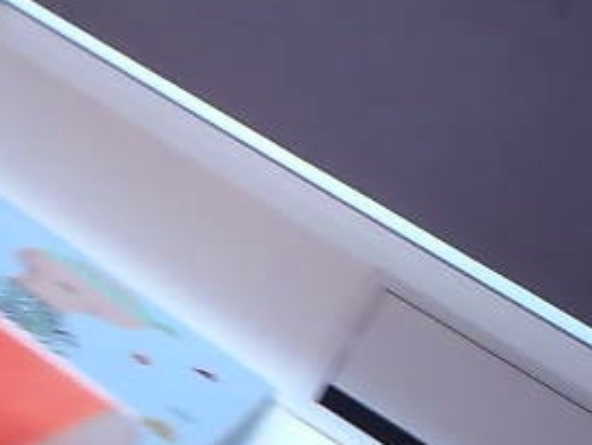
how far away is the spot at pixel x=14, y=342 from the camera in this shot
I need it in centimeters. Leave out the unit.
19.9

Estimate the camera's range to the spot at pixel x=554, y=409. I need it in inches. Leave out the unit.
21.3

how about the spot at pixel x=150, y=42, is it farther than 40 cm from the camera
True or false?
True.

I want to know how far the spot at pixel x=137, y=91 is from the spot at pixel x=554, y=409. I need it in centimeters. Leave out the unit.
30.7

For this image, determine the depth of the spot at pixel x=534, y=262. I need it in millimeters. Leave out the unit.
548

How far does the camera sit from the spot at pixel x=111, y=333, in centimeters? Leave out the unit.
41.3

